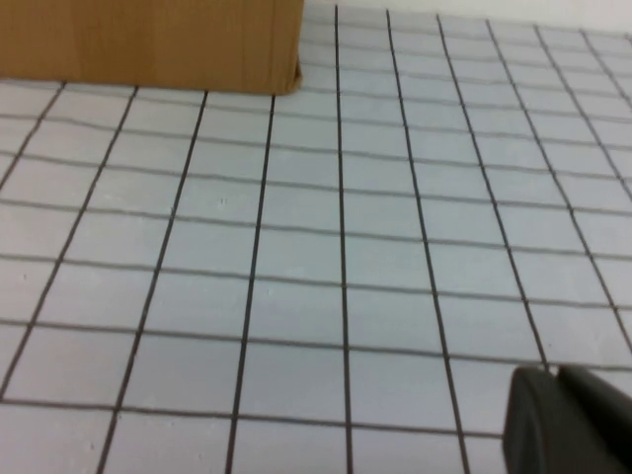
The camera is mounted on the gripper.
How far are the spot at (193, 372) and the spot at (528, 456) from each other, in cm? 18.5
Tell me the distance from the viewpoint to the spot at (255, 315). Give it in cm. 28.9
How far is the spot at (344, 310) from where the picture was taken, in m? 0.298
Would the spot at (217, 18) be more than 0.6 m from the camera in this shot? No
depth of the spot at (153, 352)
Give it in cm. 26.8
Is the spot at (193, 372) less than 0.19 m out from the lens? No
